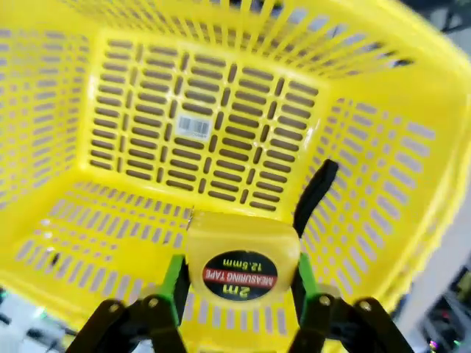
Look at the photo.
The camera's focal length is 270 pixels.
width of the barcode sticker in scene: 0.020 meters
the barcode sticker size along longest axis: 0.036 meters
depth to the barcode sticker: 0.272 meters
